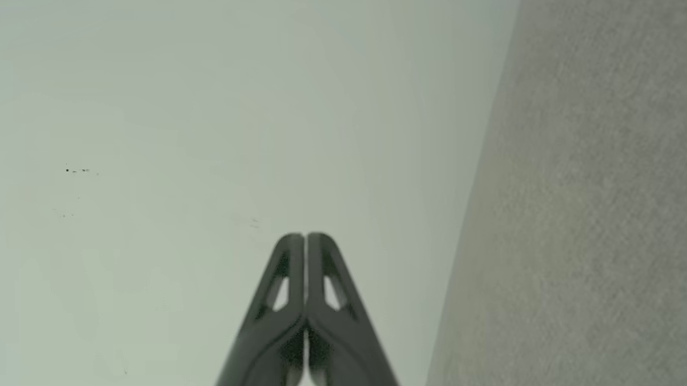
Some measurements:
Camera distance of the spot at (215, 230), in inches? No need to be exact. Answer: 29in
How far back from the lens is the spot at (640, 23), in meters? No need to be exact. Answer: 0.22m
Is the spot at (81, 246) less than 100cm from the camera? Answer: yep
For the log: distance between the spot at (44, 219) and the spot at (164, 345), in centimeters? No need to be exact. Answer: 32cm
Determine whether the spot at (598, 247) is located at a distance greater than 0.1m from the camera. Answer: yep
